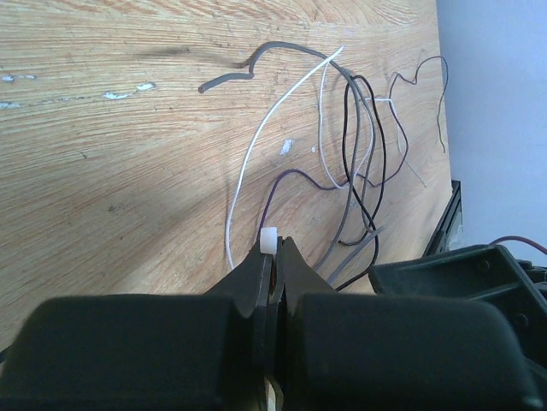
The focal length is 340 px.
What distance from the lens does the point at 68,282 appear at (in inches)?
4.78

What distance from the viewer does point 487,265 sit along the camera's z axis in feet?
0.58

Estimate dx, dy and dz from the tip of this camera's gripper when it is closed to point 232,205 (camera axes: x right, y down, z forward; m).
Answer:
(-0.017, -0.019, 0.038)

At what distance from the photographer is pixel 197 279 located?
0.552 ft

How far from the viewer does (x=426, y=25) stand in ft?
1.71

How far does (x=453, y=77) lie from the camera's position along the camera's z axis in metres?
0.66

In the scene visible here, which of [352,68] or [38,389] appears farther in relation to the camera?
[352,68]

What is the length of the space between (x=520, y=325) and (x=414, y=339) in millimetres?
175

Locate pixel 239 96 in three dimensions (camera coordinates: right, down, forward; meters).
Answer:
(-0.020, -0.063, 0.192)

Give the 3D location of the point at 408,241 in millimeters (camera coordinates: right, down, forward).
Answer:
(183, 48, 451)

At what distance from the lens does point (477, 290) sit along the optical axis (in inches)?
6.59

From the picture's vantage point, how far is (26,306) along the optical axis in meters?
0.11

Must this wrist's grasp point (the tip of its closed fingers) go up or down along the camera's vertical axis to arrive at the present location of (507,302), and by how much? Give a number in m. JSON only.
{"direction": "down", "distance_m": 0.031}

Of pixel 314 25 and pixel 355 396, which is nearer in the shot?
pixel 355 396

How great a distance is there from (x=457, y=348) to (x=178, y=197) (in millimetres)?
144

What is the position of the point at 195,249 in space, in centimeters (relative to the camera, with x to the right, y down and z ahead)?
(-3.9, 2.2, 16.7)

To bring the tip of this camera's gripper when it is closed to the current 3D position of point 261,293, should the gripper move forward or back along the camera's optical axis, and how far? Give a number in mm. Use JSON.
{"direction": "back", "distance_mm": 67}

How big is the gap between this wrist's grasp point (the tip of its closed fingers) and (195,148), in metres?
0.06

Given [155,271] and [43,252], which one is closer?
[43,252]

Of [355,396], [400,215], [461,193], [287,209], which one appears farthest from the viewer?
[461,193]

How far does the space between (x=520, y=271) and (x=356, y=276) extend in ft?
0.52

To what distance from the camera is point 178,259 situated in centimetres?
15.9

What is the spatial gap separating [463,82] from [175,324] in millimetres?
769

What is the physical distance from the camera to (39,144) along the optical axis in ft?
0.37

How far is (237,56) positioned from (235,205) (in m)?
0.09

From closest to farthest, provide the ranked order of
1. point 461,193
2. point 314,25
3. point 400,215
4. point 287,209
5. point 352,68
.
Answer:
point 287,209
point 314,25
point 352,68
point 400,215
point 461,193

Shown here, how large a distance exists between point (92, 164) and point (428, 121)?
1.715ft
